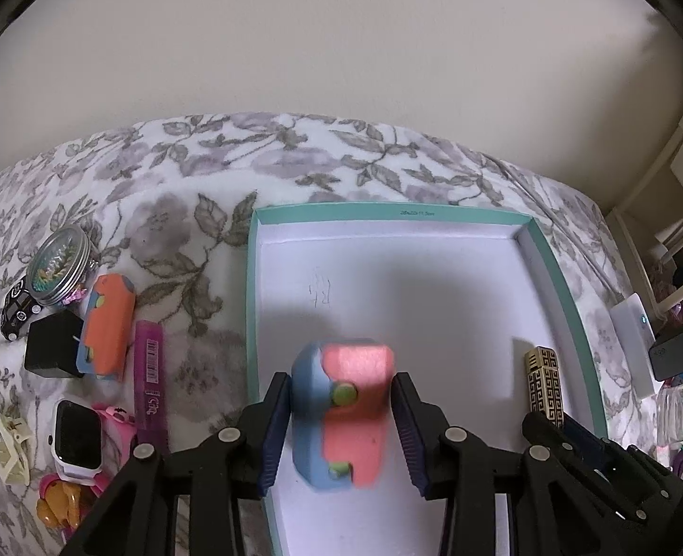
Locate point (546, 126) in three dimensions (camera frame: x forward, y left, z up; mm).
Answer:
(277, -270, 211)

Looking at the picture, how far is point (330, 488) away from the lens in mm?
97

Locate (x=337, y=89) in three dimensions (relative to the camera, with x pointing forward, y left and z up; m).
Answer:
(0.282, 0.004, 0.216)

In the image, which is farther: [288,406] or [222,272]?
[222,272]

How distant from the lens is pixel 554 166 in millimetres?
322

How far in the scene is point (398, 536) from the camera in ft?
0.36

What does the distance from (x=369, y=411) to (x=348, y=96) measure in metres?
0.32

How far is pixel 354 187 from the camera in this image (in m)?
0.24

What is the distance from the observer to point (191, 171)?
0.23 meters

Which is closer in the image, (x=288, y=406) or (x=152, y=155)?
(x=288, y=406)

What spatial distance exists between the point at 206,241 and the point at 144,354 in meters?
0.09

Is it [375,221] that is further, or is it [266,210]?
[375,221]

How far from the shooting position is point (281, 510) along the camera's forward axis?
0.373ft

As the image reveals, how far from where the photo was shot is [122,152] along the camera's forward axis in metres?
0.25

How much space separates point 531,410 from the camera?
14.8 cm

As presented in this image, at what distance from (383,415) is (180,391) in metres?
0.12

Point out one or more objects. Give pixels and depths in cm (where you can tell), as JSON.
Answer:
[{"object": "small watch", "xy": [77, 435]}, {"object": "purple stick", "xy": [150, 383], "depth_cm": 13.0}, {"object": "round tin", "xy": [59, 265]}, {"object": "black cube", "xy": [52, 345]}, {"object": "teal box", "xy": [563, 284], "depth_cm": 18.3}, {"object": "flowered bed cover", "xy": [189, 208], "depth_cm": 20.7}]

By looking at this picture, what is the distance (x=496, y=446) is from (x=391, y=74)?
356mm
